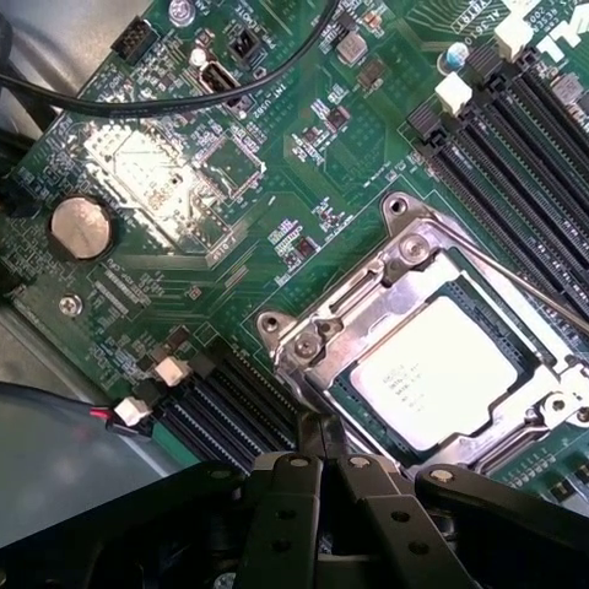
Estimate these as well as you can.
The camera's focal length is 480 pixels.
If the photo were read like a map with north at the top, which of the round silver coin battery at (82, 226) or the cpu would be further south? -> the cpu
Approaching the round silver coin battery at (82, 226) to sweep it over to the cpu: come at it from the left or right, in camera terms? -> left
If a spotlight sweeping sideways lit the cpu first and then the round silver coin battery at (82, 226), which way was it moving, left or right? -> left
